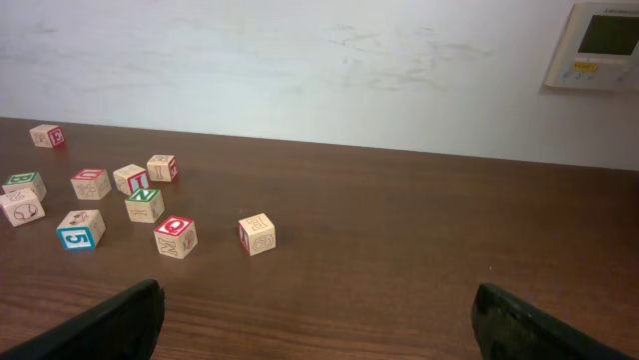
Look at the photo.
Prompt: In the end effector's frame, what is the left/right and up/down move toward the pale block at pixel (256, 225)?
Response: 6.7 cm left / 12.0 cm down

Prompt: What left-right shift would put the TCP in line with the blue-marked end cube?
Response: 25.4 cm left

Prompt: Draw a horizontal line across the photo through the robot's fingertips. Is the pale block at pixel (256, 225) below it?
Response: no

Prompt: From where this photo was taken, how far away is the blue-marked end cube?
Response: 33.8 cm

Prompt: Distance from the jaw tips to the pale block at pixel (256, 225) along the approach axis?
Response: 22.6 cm

